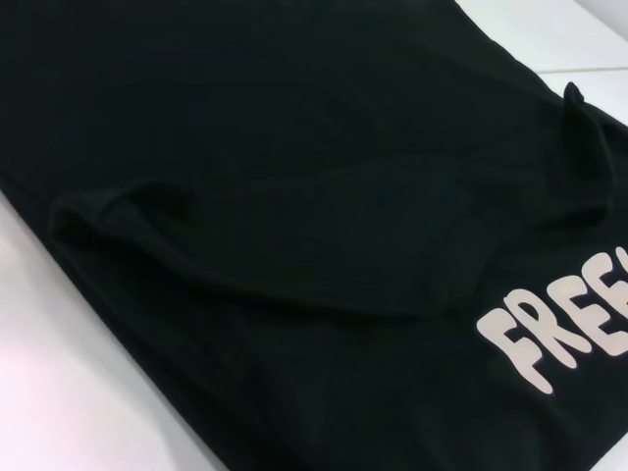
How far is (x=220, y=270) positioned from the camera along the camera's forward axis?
26.9cm

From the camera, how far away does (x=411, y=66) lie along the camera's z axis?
49.0 cm

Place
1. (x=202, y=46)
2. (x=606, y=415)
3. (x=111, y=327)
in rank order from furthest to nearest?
(x=202, y=46) > (x=606, y=415) > (x=111, y=327)

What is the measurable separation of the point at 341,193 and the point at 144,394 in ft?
0.544

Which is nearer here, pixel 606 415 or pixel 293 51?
pixel 606 415

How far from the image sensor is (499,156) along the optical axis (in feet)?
1.443

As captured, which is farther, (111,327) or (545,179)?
(545,179)

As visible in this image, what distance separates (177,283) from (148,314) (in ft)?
0.067

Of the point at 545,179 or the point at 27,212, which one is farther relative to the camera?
the point at 545,179

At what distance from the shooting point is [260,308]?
264 millimetres

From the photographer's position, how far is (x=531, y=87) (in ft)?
1.762

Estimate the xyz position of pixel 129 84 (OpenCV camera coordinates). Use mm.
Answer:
(-101, -88, 342)

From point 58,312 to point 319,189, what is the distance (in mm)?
157

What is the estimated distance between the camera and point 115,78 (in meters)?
0.341

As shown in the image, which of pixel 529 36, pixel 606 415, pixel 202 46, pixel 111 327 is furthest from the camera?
pixel 529 36

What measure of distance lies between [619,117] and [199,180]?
1.614ft

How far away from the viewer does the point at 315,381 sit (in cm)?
24.8

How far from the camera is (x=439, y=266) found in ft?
1.070

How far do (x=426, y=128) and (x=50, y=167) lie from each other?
0.853 feet

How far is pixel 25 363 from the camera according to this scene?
21.6 centimetres

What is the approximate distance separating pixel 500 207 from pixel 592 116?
177mm

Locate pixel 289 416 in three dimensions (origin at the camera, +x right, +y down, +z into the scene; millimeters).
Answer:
(-7, 68, 231)

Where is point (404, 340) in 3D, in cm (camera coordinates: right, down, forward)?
(4.6, 4.9, 28.5)
